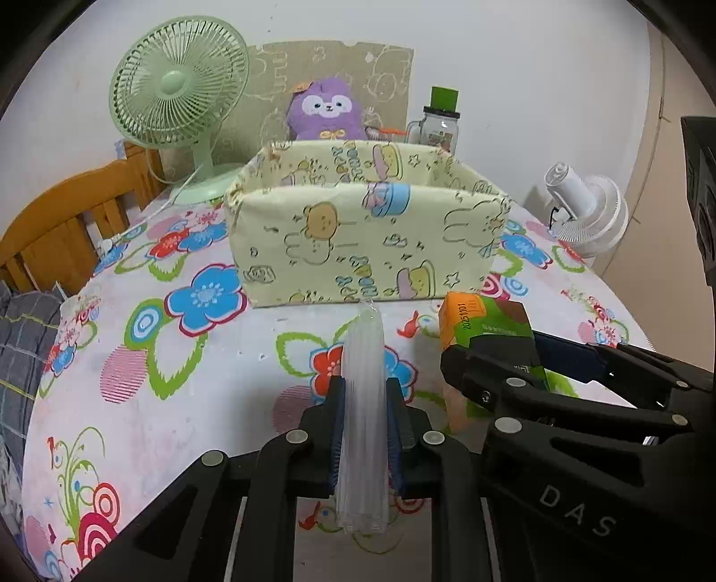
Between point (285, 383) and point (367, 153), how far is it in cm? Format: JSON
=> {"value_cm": 23.8}
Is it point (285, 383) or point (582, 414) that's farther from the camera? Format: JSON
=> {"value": "point (285, 383)"}
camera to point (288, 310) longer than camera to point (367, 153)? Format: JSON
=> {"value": false}
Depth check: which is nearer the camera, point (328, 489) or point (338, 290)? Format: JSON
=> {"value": "point (328, 489)"}
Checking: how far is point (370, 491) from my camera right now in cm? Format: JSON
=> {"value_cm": 8.1}
